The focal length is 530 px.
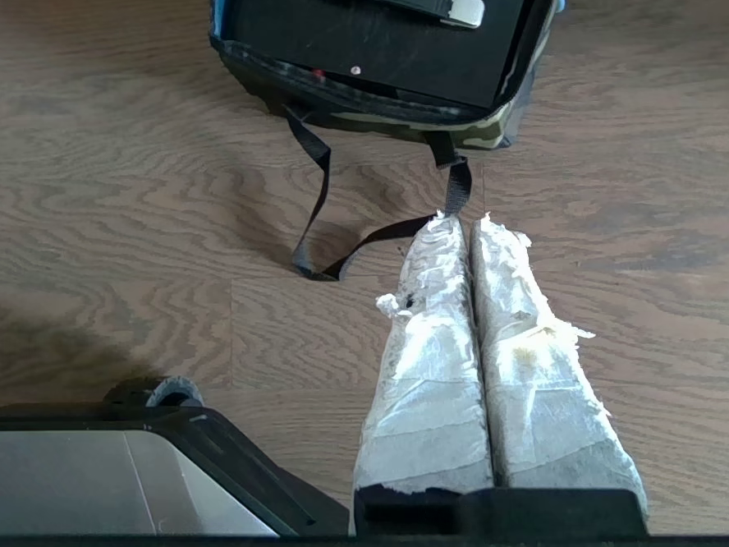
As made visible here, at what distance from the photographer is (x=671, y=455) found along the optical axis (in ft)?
1.755

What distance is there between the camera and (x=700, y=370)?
0.534 meters

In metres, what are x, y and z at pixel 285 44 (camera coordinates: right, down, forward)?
(-0.071, -0.209, 0.489)

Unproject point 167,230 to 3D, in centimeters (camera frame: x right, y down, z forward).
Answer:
(-23.1, -5.2, 65.4)

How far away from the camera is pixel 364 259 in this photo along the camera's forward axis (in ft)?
1.986

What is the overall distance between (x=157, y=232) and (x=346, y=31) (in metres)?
0.336

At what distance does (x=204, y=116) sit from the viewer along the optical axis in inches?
25.65

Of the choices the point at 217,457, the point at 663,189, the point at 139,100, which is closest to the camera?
the point at 217,457

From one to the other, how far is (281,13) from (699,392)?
1.879 feet

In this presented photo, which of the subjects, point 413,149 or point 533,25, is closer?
point 533,25

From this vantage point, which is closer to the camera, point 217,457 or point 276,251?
point 217,457

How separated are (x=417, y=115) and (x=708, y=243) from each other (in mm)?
358

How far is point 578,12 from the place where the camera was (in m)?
0.578

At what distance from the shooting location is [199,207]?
0.647 meters

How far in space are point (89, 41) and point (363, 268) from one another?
0.449 meters

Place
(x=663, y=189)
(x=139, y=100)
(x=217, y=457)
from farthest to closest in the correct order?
1. (x=139, y=100)
2. (x=663, y=189)
3. (x=217, y=457)

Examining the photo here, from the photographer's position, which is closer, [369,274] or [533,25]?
[533,25]

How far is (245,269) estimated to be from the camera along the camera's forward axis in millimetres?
632

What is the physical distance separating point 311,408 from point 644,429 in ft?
1.207

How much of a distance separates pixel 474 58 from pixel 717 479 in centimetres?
50.2

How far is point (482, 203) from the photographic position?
1.925 feet

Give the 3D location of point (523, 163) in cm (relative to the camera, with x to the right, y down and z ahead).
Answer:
(18.0, -12.5, 58.1)

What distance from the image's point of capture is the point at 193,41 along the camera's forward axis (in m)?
0.659
